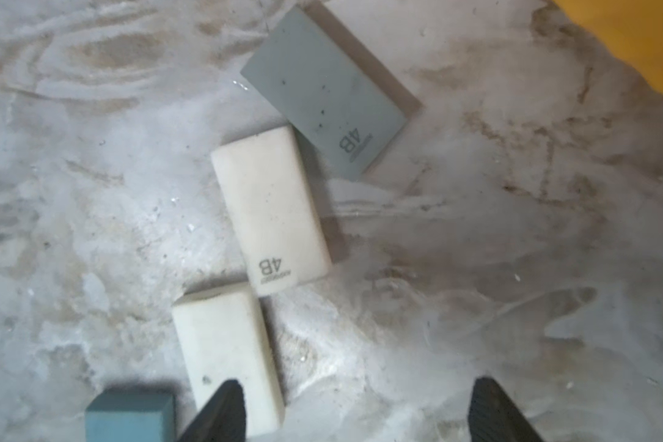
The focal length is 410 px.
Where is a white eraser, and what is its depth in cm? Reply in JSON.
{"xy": [256, 165], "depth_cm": 11.9}
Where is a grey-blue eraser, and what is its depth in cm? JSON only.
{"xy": [301, 71], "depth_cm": 11.6}
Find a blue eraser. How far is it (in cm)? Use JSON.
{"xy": [126, 417], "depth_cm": 12.9}
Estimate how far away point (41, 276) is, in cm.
13.3
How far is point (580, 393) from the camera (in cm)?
13.9
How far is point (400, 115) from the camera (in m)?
0.12
